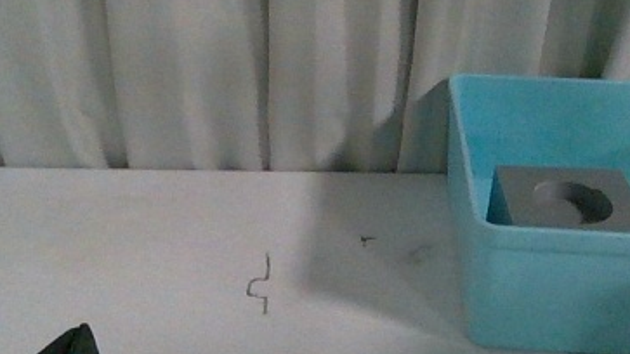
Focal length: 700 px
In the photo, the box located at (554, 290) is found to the right of the gripper.
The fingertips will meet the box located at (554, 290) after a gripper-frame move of 5.8 inches right, 7.7 inches down and 10.1 inches forward.
